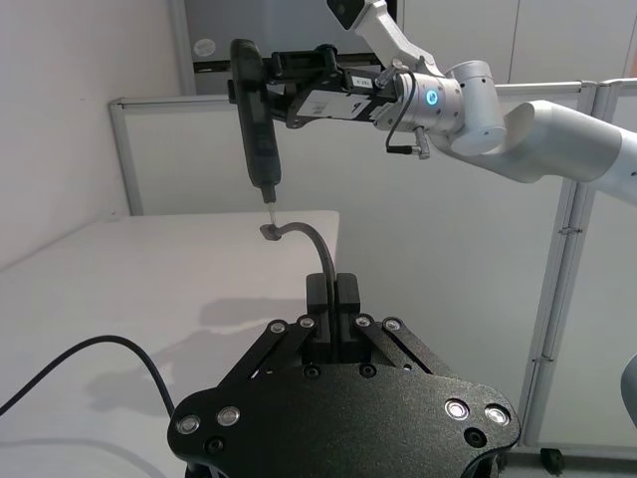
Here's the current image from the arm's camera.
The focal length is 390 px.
From the camera, how far is point (359,345)?
A: 22.0 centimetres B: 14.7 centimetres
Answer: B
